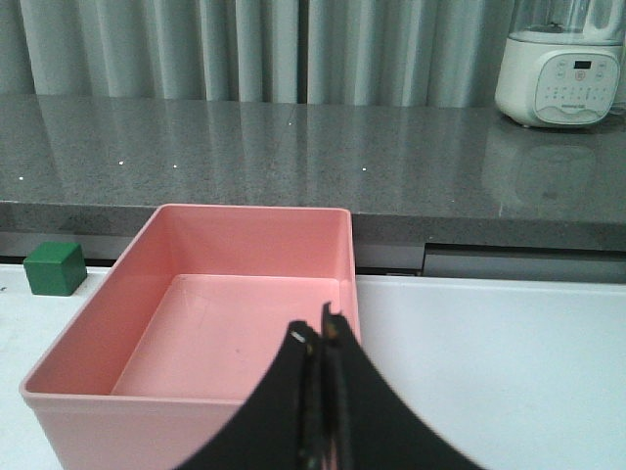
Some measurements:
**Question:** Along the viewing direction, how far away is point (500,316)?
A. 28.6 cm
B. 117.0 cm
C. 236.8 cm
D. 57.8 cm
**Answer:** D. 57.8 cm

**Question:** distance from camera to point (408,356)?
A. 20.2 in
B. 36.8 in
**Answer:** A. 20.2 in

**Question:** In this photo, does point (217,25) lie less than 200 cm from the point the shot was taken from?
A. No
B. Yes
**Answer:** B. Yes

